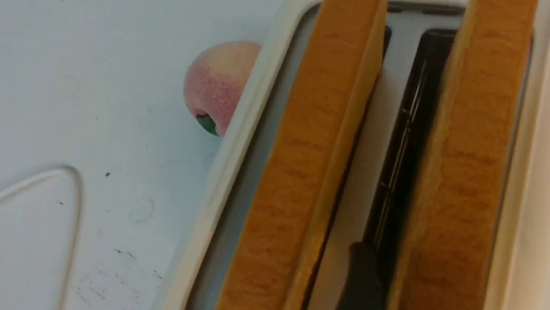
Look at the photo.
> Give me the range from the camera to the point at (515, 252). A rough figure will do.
5 in
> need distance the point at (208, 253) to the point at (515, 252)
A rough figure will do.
4 in
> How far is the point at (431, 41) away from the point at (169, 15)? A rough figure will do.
14 in
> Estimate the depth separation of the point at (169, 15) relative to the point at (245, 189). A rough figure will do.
12 in
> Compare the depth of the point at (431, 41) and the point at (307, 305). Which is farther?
the point at (431, 41)
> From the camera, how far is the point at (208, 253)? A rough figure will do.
6 in
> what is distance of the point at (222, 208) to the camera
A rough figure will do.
7 in
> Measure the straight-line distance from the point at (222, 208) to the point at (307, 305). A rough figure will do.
2 in
